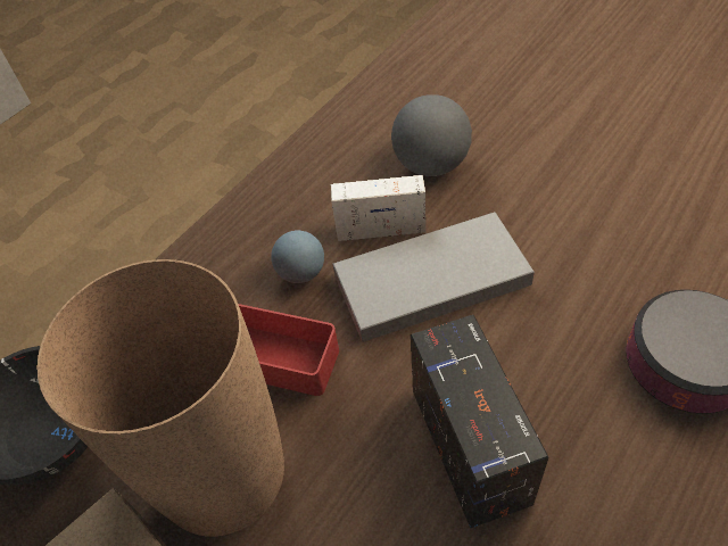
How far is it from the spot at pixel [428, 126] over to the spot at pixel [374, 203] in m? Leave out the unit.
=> 0.082
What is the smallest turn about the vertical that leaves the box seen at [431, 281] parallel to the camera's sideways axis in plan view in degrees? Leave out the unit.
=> 19
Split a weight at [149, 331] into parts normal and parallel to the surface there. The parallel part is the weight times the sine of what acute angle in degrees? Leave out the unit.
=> 89
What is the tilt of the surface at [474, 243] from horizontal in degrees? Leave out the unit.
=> 0
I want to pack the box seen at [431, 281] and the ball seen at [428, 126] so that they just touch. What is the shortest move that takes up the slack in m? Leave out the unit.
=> 0.056
